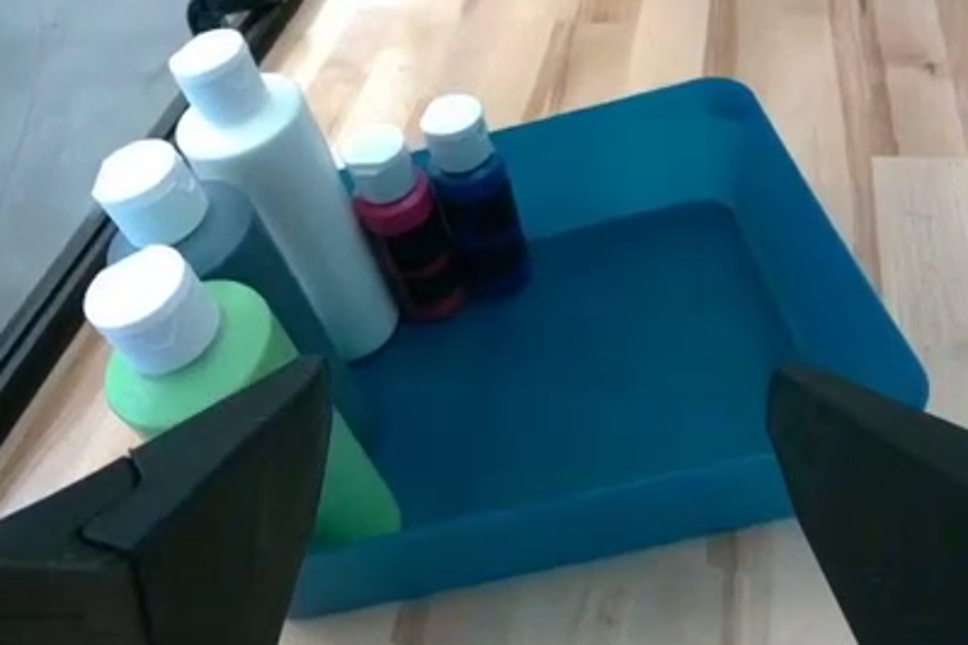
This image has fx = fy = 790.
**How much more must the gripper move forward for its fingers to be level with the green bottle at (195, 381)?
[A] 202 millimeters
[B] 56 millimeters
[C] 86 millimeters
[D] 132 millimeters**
C

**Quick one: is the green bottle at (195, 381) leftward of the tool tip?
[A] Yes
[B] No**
A

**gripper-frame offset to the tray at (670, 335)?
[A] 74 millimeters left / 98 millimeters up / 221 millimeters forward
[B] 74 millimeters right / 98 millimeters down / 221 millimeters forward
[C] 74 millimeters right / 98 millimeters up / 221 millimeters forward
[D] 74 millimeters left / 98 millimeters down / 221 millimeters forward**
B

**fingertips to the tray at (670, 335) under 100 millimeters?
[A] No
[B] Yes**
A

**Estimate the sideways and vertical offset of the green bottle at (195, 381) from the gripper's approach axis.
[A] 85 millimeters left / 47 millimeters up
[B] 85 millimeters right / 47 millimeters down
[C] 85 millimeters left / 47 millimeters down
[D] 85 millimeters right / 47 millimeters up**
C

